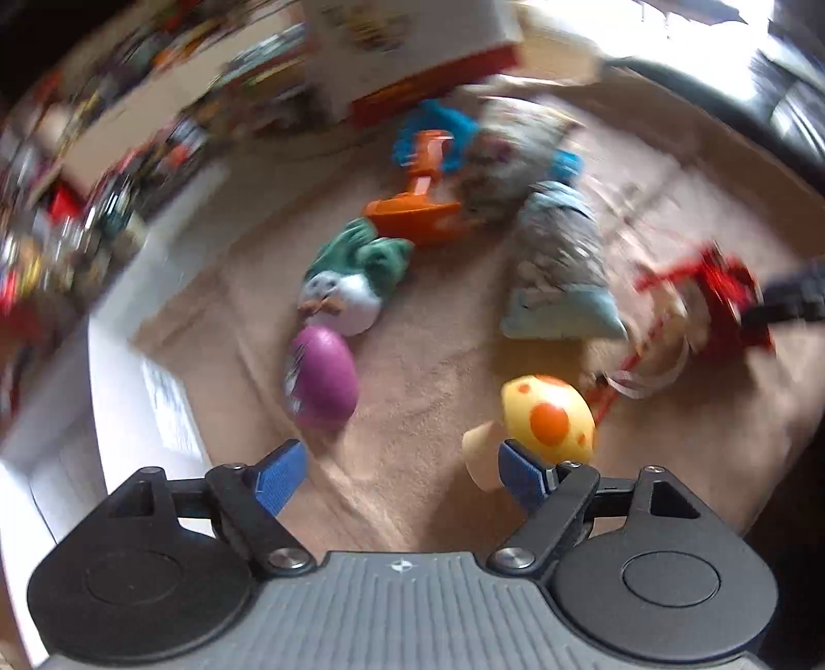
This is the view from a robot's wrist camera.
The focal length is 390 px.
After a horizontal flip of the picture, would the white-and-green plush located at (350, 279) sit further to the right or left than the yellow mushroom toy located at (546, 418)?
A: left
B: right
B: right
Does the orange toy located at (417, 201) fail to be nearer the lens than the yellow mushroom toy located at (546, 418)?
A: yes
B: no
A: yes
If the photo were rotated 180 degrees, which side of the purple egg located at (322, 384) would the yellow mushroom toy located at (546, 418) be on, left or right?
A: right
B: left
B: left
If the image is covered over from the bottom upward, is the white-and-green plush located at (350, 279) hidden before the purple egg located at (322, 384)?
A: no
B: yes
A: no
If a sonar at the camera pinged, whose echo would come back last, the orange toy located at (417, 201) or the yellow mushroom toy located at (546, 418)?
A: the yellow mushroom toy
B: the orange toy
B: the orange toy
Would the white-and-green plush located at (350, 279) have a smaller row number than the purple egg located at (322, 384) in an image array where row 0 is the top?
A: no
B: yes
B: yes
